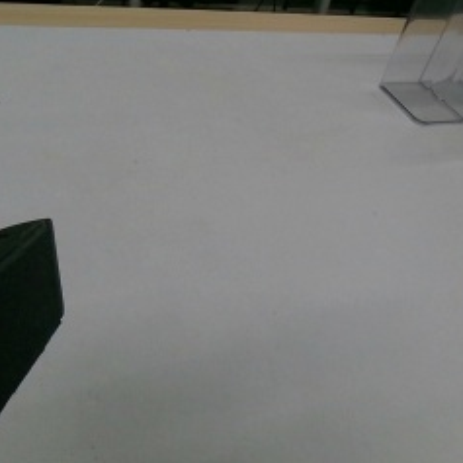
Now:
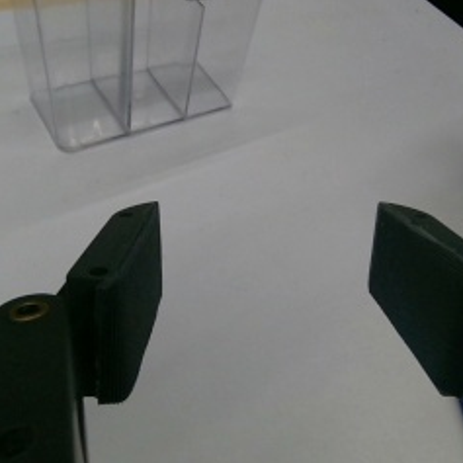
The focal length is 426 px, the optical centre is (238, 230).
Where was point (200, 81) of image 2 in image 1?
out of view
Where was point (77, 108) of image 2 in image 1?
[452, 85]
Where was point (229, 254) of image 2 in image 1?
out of view
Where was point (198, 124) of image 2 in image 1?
out of view
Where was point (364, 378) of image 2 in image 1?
out of view
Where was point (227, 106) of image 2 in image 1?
out of view
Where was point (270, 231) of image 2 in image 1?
out of view
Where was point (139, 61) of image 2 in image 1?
out of view
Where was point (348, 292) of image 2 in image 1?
out of view
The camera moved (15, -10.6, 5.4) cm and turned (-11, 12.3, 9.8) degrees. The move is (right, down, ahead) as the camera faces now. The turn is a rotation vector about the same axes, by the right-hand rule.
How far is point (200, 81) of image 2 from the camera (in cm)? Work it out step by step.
In image 1: out of view, so can't triangulate
Depth: about 27.1 cm
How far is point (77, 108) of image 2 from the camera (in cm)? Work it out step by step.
In image 1: (452, 85)
Lens distortion: small
With the camera's turn undone = (452, 85) rotated by (11, -12.3, -9.8) degrees = (327, -27)
Shift in x = 327 - 77 = 250 px
Pixels from centre = 327 - 238 = 89 px
Depth = (focal length * move right - pixels from centre * move ahead) / shift = (426 * 15 - 89 * 5.4) / 250 = (6390 - 480.6) / 250 = 5909.4 / 250 = 23.6 cm
